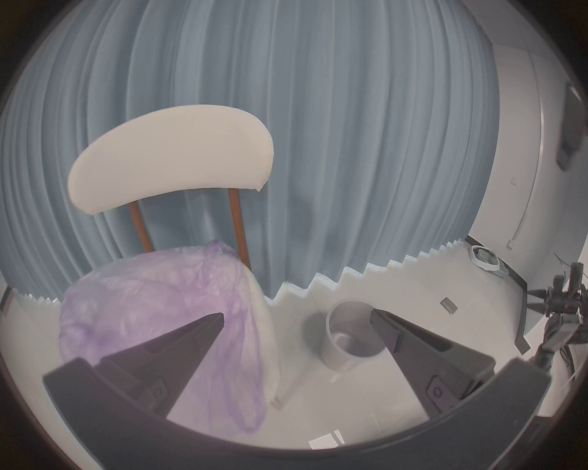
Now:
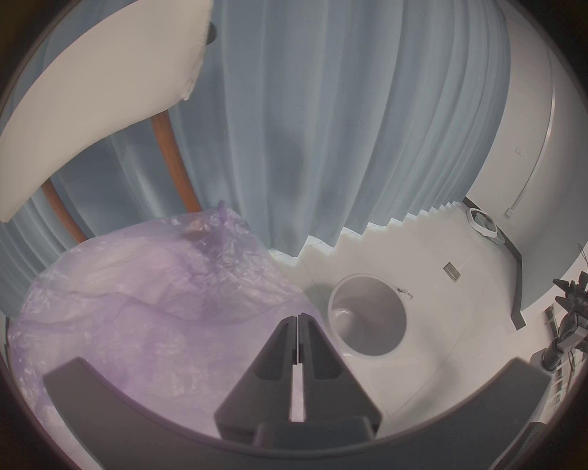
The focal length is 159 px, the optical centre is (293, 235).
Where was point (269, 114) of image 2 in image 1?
[292, 185]
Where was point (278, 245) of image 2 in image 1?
[292, 279]
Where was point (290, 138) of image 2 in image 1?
[305, 201]
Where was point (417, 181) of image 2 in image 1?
[411, 226]
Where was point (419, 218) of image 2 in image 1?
[419, 260]
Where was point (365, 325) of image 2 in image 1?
[360, 346]
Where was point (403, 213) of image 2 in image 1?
[402, 255]
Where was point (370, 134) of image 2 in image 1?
[361, 196]
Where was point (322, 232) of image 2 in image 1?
[328, 270]
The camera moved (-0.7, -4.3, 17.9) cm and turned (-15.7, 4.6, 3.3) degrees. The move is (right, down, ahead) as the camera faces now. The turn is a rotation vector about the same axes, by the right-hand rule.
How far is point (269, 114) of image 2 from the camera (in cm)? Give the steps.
Same point in image 1: (292, 185)
Lens distortion: too large to triangulate
Depth ≈ 32.3 cm
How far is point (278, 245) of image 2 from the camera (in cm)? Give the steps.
Same point in image 1: (292, 279)
Lens distortion: small
With the camera's turn undone = (292, 279) rotated by (15.7, -4.6, -3.3) degrees = (281, 235)
Disparity in y = 235 - 245 = -10 px
Pixels from centre = 235 - 235 = 0 px
Depth = (focal length × move down - pixels from centre × move ahead) / disparity = (159 × (-4.3) - 0 × 17.9) / (-10) = (-683.7 - 0) / (-10) = -683.7 / (-10) = 68.4 cm
